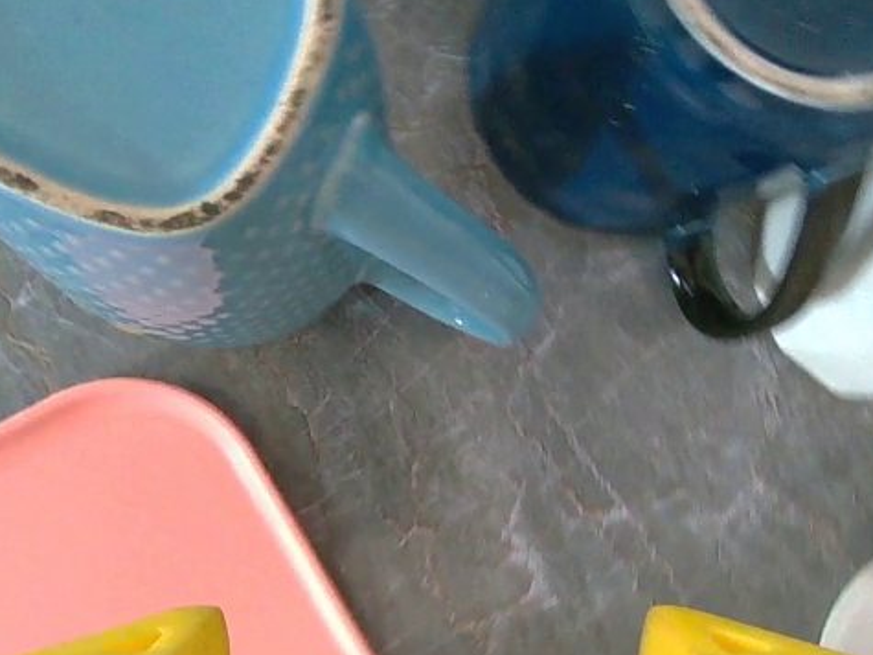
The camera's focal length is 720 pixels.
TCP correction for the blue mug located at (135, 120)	4 centimetres left, 6 centimetres up
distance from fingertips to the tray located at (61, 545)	13 centimetres
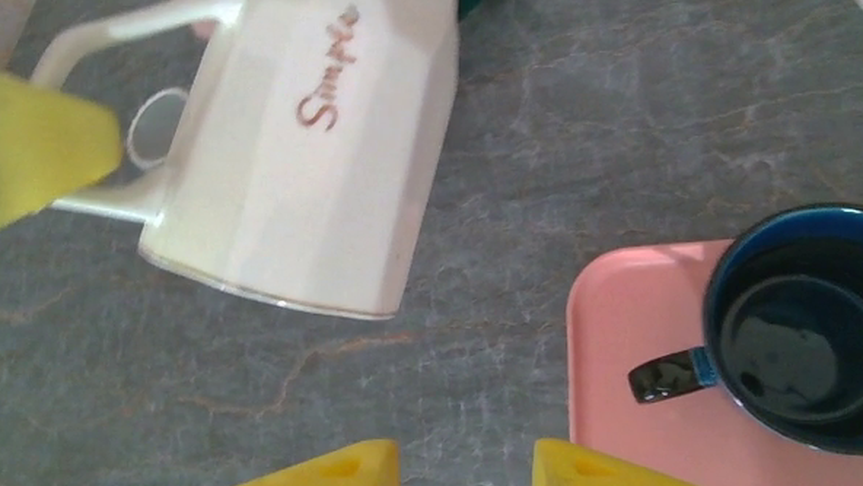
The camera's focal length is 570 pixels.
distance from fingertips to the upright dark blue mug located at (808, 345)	24 centimetres
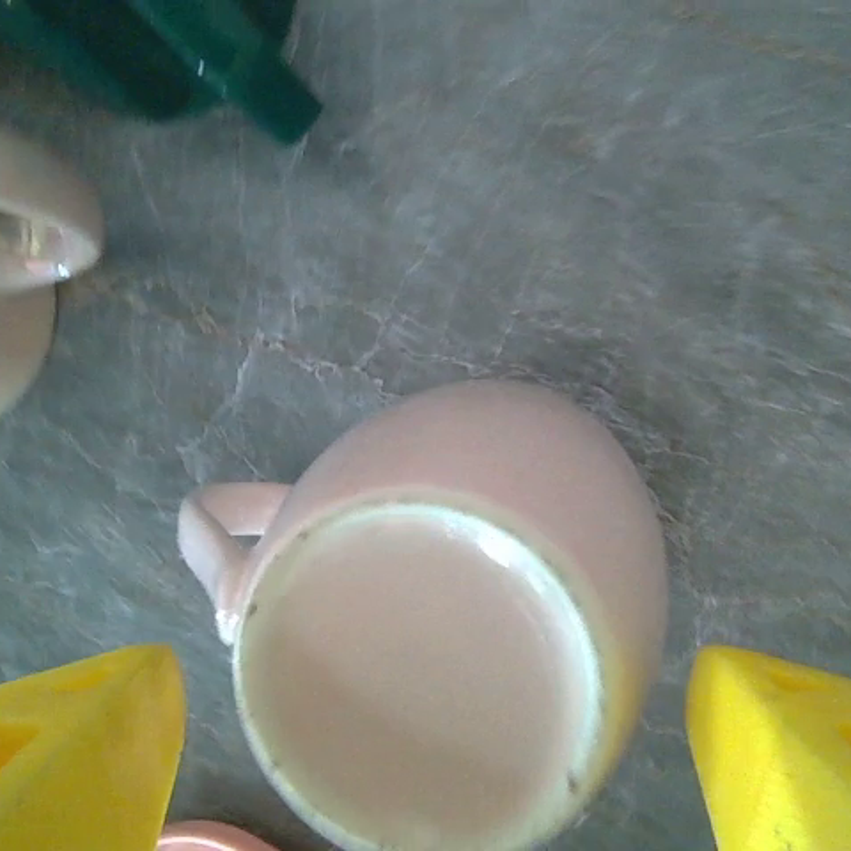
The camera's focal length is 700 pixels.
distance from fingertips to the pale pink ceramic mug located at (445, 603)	1 centimetre
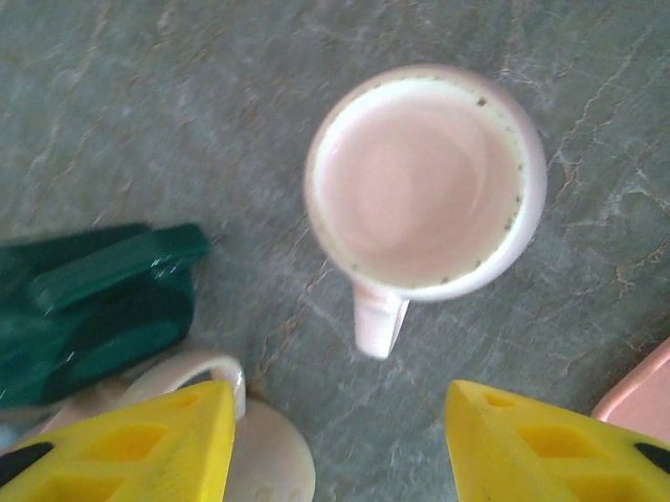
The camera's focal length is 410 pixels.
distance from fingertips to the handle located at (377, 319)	3 centimetres
